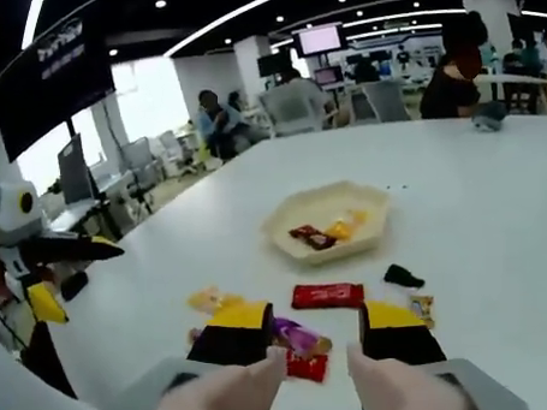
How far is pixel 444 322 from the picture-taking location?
0.629 ft

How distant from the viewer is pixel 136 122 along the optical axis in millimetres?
4464

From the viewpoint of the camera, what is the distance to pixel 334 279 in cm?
30.9

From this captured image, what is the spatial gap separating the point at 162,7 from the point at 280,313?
449.2cm

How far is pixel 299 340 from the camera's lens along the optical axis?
8.91 inches

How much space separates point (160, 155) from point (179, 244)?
4544 mm

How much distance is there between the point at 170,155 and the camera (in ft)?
14.541

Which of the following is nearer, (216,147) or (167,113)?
(216,147)

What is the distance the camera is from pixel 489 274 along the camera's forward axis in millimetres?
206

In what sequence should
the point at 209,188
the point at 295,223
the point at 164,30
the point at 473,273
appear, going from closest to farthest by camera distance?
the point at 473,273
the point at 295,223
the point at 209,188
the point at 164,30

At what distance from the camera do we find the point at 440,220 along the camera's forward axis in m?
0.325

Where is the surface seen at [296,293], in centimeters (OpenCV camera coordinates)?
(2.5, 10.8, 29.6)

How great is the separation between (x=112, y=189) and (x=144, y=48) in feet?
13.552

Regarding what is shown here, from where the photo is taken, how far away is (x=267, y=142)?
1.188 metres

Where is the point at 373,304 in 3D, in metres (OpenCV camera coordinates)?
(0.043, 0.046, 0.103)

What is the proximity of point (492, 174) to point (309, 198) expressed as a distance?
1.249 feet

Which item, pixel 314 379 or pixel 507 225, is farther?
pixel 507 225
